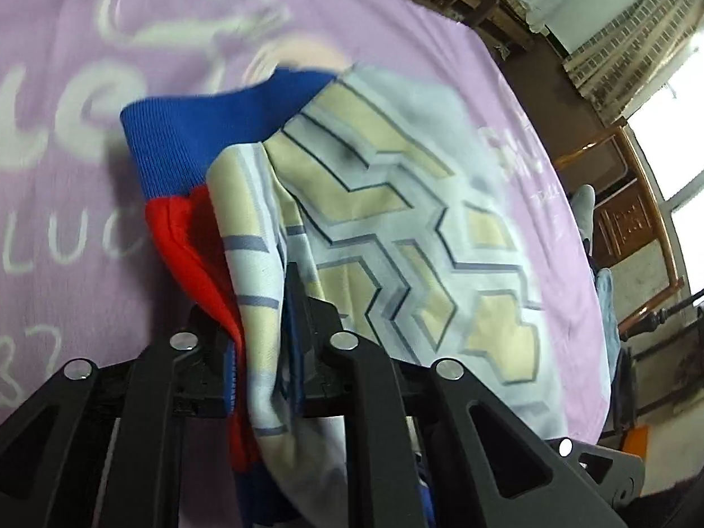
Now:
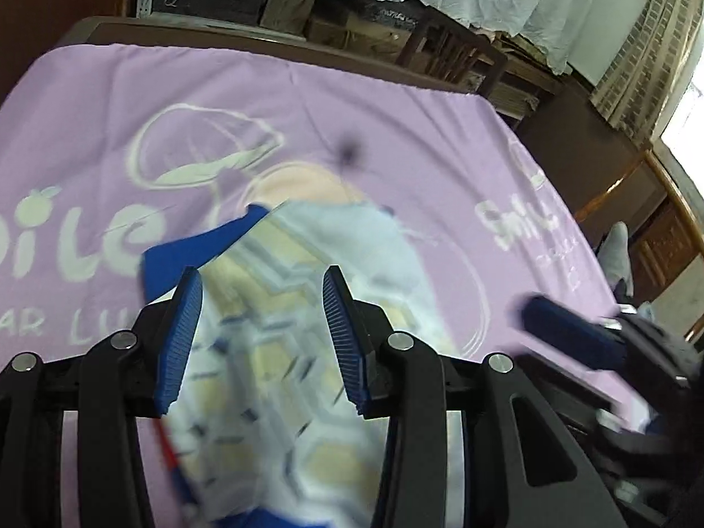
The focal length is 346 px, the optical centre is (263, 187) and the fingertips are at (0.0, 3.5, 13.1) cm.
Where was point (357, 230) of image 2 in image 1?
[449, 115]
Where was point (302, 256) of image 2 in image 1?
[387, 139]
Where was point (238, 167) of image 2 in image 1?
[240, 34]
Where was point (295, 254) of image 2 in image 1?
[378, 135]
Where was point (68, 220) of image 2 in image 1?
[8, 82]
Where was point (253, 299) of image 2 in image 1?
[319, 200]
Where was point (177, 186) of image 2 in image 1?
[162, 46]
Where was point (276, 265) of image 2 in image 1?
[355, 149]
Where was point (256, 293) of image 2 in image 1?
[325, 191]
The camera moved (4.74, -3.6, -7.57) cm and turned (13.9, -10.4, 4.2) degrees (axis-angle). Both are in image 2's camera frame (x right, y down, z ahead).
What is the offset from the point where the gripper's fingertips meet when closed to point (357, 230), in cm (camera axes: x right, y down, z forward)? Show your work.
Same point in image 1: (449, 115)
Lens distortion: large, but it has little effect on this depth
With the camera's turn undone = (449, 115) rotated by (-13.9, 10.4, -4.2) degrees = (530, 179)
Parallax in x = 530 − 357 = 173 px
Pixels from centre = 530 − 263 = 267 px
Depth = (focal length × move right − pixels from centre × move ahead) / parallax = (346 × 4.74 − 267 × (-7.57)) / 173 = (1640.04 − (-2021.19)) / 173 = 3661.23 / 173 = 21.2 cm
Right of the camera ≈ 5.9 cm
Down from the camera ≈ 2.7 cm
Offset = (right, down, depth) − fingertips = (5.9, 2.7, 21.2) − (0.0, 3.5, 13.1) = (5.9, -0.8, 8.1) cm
Between the fingers? no
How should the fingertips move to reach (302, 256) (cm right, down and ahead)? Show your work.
Same point in image 1: (387, 139)
Lens distortion: small
With the camera's turn undone = (387, 139) rotated by (-13.9, 10.4, -4.2) degrees = (461, 211)
Parallax in x = 461 − 302 = 159 px
Pixels from centre = 461 − 263 = 198 px
Depth = (focal length × move right − pixels from centre × move ahead) / parallax = (346 × 4.74 − 198 × (-7.57)) / 159 = (1640.04 − (-1498.86)) / 159 = 3138.9 / 159 = 19.7 cm
Right of the camera = (x − centre x) × depth / focal length = (302 − 263) × 19.7 / 346 = 2.2 cm
Down from the camera = (y − centre y) × depth / focal length = (256 − 187) × 19.7 / 346 = 3.9 cm
Offset = (right, down, depth) − fingertips = (2.2, 3.9, 19.7) − (0.0, 3.5, 13.1) = (2.2, 0.4, 6.6) cm
Between the fingers? no
